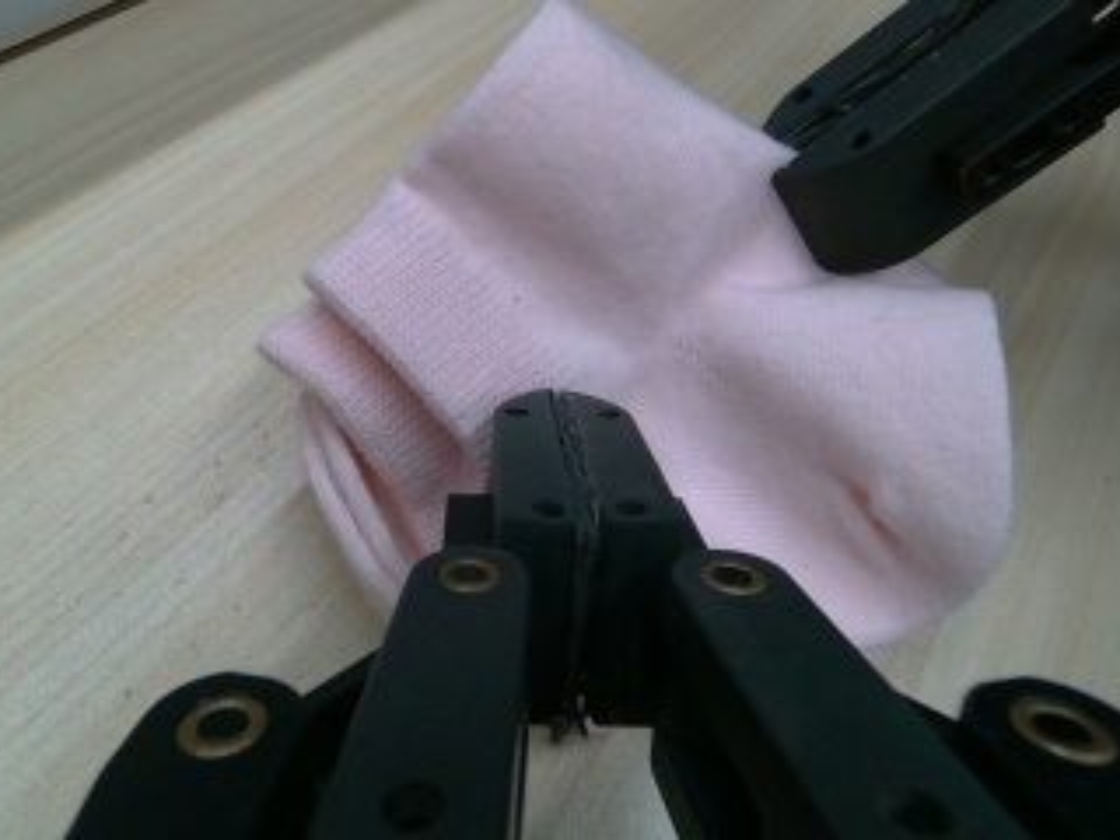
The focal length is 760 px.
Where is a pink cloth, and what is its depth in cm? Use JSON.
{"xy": [575, 257], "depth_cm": 10.0}
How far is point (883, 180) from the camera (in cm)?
10.1
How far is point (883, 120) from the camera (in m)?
0.101
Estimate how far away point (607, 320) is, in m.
0.103
